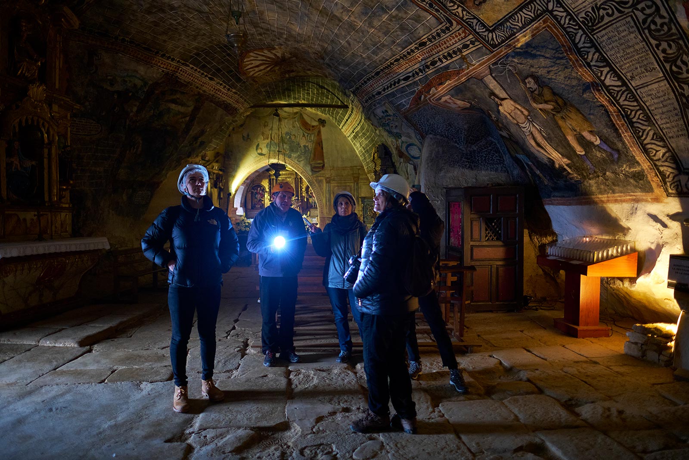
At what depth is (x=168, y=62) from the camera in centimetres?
870

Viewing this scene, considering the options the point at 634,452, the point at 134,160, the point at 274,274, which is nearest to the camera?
the point at 634,452

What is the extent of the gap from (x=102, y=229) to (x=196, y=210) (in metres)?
6.51

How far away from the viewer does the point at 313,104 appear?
13.0 meters

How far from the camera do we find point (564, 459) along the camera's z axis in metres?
2.80

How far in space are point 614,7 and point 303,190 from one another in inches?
647

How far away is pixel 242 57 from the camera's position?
905cm

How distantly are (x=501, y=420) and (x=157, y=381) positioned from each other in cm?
293

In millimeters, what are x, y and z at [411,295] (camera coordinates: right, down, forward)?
(444, 431, 3039)

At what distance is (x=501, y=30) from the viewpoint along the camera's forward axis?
16.8 ft

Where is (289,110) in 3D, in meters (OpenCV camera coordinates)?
(-1.89, -4.08, 15.65)

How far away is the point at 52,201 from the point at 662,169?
318 inches

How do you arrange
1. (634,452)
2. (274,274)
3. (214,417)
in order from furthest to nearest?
(274,274) > (214,417) > (634,452)

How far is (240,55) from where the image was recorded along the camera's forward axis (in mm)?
8906

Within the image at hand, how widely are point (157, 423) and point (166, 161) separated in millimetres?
8237

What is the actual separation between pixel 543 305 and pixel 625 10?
16.8 feet

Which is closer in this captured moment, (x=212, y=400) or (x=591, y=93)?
(x=212, y=400)

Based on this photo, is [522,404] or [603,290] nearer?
[522,404]

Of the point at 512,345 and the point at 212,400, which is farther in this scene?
the point at 512,345

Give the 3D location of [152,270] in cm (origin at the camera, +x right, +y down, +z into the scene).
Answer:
(-375, 79, 896)

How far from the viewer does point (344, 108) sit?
471 inches

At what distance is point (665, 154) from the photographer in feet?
15.3

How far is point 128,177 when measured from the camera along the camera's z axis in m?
9.62
